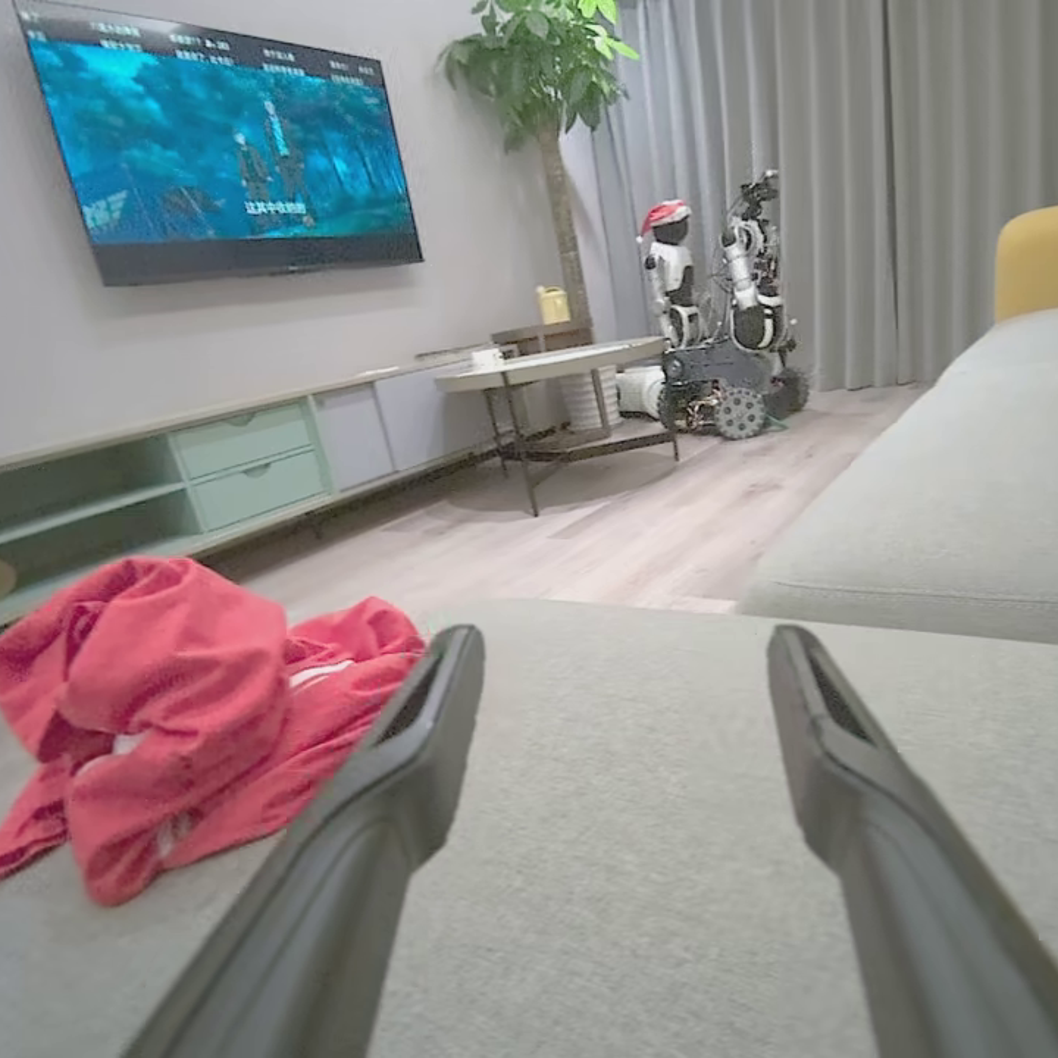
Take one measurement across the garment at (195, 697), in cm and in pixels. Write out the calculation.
True size: about 15.8 cm
Endpoints: (159, 875), (220, 576)
Size in the image = sqrt((220 - 159)^2 + (875 - 576)^2) = 305 px
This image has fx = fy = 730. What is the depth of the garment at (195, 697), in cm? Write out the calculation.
Depth = focal length * true size / size in the image = 730 * 15.8 / 305 = 37.8 cm
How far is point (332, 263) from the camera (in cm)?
259.4
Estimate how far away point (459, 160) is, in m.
3.118
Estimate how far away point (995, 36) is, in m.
2.882
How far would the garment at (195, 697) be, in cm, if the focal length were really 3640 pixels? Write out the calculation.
Depth = focal length * true size / size in the image = 3640 * 15.8 / 305 = 188.6 cm
